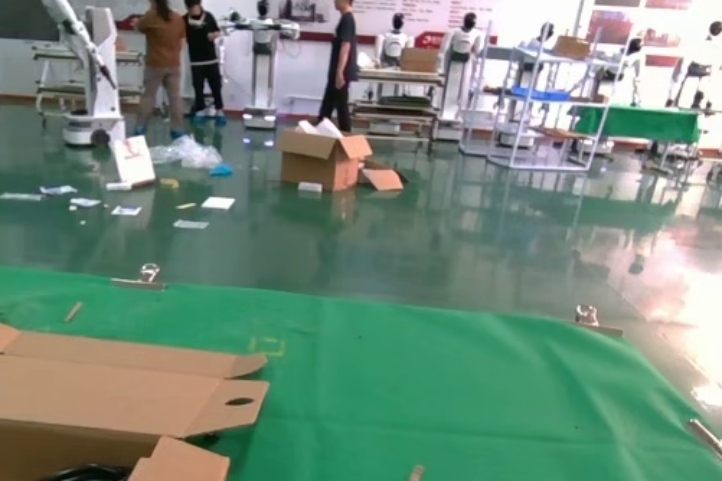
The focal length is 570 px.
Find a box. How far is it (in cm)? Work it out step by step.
Location: (320, 159)
Edges: (283, 159), (357, 164)
Apparent size = sqrt((357 - 283)^2 + (164 - 159)^2) = 74 px
Real size: about 55.8 cm
Distance = focal length * real size / apparent size = 570 * 55.8 / 74 = 429.8 cm
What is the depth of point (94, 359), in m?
0.572
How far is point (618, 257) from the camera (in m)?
3.212
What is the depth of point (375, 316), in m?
0.707
